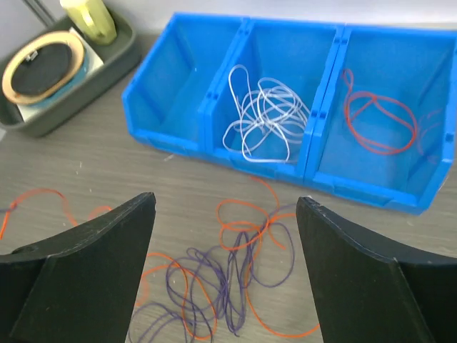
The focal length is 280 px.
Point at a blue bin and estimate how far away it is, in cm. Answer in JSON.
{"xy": [408, 66], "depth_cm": 42.1}
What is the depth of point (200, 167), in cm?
48.7
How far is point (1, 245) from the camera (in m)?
0.500
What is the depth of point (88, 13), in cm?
60.0
